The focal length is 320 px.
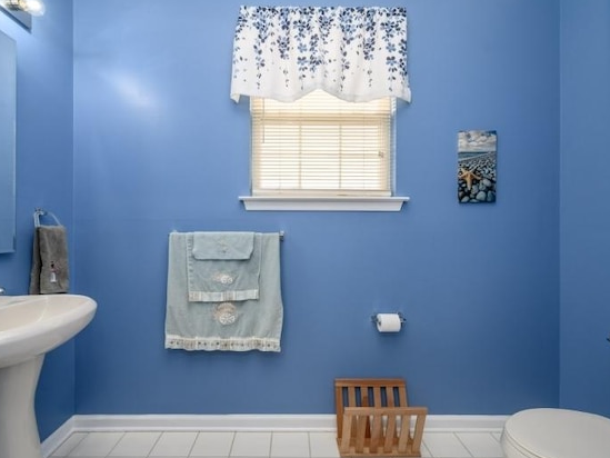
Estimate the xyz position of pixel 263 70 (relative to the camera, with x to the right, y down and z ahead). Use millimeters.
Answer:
(-209, -797, 1607)

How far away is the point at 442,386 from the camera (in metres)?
1.72

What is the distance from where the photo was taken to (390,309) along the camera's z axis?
171cm

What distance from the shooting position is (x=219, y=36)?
5.43ft

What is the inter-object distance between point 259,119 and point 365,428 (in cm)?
162

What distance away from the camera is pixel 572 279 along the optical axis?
1.69m

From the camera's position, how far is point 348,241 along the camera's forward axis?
1.69 meters

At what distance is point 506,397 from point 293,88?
1.96 m

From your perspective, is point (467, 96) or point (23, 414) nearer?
point (23, 414)

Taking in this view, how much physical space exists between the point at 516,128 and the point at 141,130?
6.46ft

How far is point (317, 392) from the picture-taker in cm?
169

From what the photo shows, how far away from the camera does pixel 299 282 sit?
1690mm

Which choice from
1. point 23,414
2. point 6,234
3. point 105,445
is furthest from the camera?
point 105,445

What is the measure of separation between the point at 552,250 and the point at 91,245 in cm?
244

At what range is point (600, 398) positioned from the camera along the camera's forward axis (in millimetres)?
1539

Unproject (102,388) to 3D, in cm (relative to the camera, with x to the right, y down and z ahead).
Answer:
(-107, 84, 165)

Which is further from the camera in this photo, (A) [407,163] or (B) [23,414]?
(A) [407,163]

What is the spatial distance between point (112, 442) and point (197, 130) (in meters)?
1.63

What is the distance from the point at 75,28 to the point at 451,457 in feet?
9.32

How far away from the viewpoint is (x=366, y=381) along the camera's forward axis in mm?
1655

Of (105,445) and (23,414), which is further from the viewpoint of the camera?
(105,445)

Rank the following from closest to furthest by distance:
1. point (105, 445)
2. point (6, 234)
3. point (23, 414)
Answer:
point (23, 414) < point (6, 234) < point (105, 445)

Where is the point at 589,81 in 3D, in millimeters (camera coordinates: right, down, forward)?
(1370, -711, 1605)
